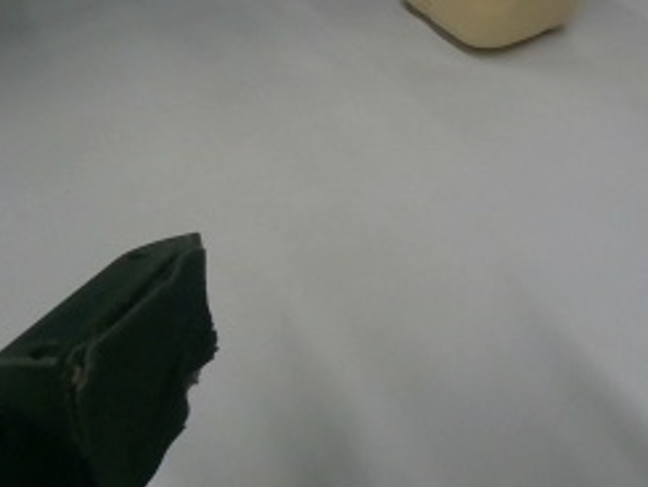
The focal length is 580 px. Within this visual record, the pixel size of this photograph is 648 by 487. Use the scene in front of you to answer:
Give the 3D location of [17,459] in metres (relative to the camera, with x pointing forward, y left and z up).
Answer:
(0.067, 0.033, -0.024)

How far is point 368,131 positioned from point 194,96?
0.08 meters

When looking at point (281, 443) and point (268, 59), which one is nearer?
point (281, 443)

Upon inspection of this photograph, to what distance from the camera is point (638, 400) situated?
17.3cm

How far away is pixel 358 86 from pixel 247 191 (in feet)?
0.28

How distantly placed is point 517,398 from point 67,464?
0.14 m

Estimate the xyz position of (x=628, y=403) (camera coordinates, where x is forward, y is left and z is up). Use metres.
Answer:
(0.173, -0.097, -0.051)

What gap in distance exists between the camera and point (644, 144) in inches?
9.93

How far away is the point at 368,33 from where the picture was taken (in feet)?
1.02

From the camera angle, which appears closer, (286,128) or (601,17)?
(286,128)

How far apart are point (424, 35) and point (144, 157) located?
0.16 m

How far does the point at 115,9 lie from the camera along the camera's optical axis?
32.0cm

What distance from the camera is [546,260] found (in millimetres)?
209

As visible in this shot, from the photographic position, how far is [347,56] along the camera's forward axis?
0.967 ft

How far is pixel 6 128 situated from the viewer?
0.26 m

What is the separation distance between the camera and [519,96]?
275mm

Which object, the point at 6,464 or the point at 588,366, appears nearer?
the point at 6,464

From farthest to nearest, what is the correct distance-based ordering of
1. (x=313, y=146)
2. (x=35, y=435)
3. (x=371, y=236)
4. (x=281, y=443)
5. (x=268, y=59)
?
(x=268, y=59), (x=313, y=146), (x=371, y=236), (x=281, y=443), (x=35, y=435)

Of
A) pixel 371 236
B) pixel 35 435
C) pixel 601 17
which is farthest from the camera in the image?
pixel 601 17

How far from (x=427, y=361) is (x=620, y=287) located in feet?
0.27

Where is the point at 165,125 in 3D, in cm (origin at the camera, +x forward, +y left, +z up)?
(25.9, 6.8, 5.1)

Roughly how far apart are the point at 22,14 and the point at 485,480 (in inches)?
12.41

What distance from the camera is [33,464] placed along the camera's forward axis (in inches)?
2.65
